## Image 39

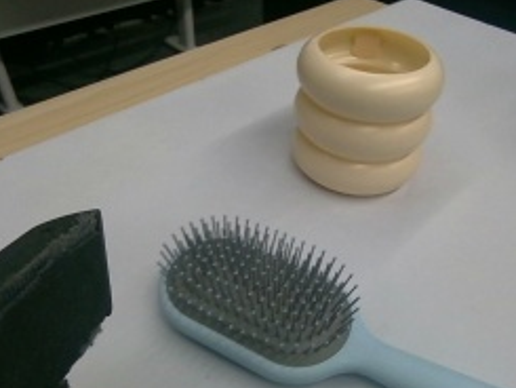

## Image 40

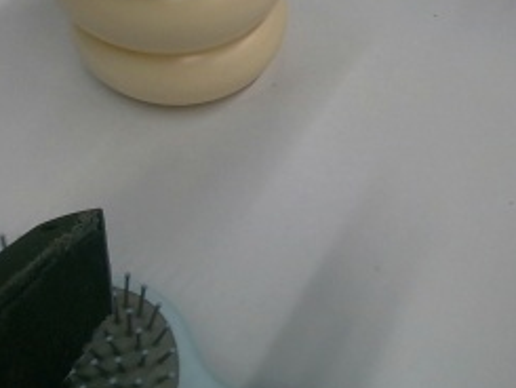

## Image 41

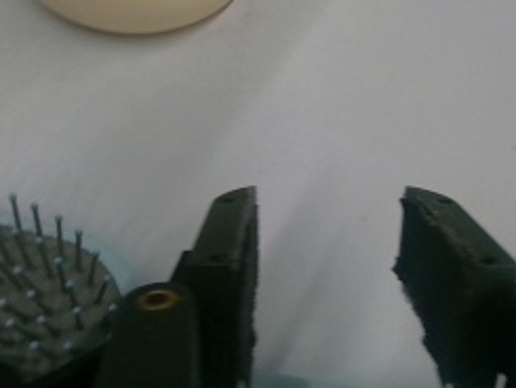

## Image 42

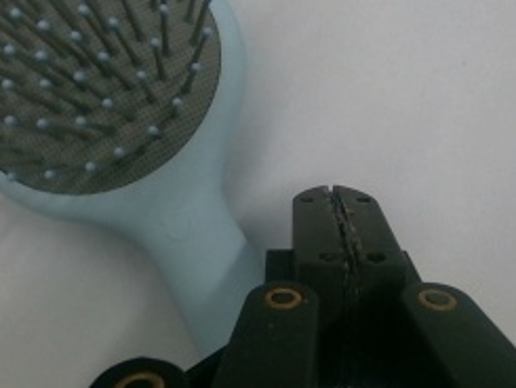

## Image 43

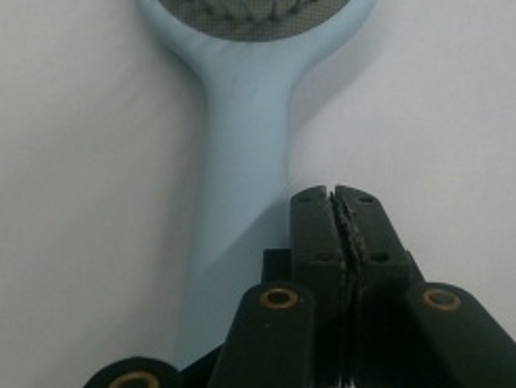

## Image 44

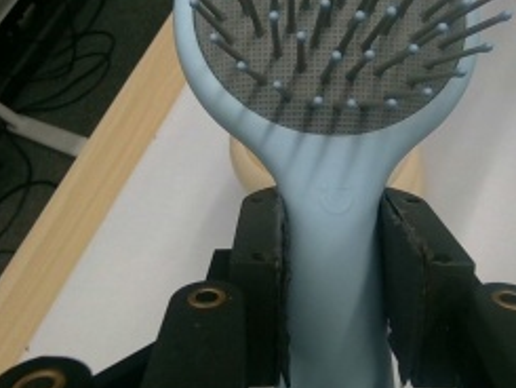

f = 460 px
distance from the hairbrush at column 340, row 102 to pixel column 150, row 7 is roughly 1749 mm
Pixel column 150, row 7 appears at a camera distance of 1664 mm.
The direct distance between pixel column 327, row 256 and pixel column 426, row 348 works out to 27 mm.
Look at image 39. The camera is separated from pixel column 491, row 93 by 471 mm.
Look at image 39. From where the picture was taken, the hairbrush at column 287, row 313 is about 242 mm away.
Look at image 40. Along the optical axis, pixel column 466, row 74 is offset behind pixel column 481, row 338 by 64 mm.
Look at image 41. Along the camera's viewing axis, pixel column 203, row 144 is 175 mm out.
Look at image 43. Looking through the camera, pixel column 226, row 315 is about 90 mm away.
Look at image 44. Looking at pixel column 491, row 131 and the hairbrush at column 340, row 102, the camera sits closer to the hairbrush at column 340, row 102.
